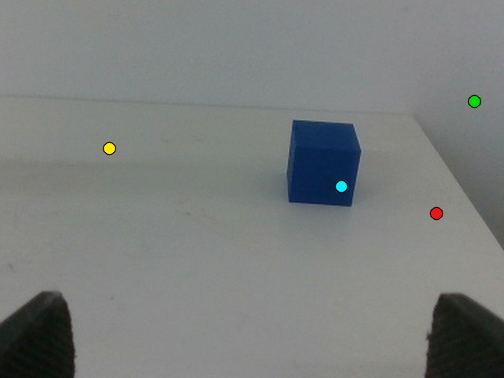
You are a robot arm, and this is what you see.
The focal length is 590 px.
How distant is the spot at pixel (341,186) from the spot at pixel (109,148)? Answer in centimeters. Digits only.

21.7

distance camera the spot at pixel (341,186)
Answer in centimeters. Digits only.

46.5

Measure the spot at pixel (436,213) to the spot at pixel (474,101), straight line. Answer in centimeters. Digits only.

23.0

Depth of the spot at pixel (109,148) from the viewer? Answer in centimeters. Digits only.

53.9

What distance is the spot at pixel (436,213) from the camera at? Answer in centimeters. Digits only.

47.5

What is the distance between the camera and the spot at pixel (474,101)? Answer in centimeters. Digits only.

65.2

